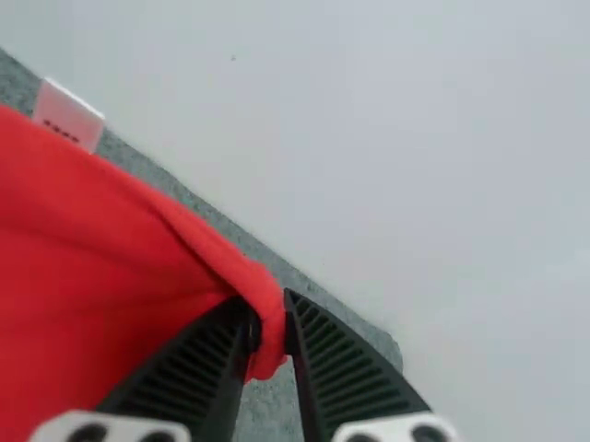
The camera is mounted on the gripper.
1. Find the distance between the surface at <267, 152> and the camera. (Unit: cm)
40.6
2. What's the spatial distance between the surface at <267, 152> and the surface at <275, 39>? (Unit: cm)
10.9
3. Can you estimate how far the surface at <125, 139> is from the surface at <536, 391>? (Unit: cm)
48.8
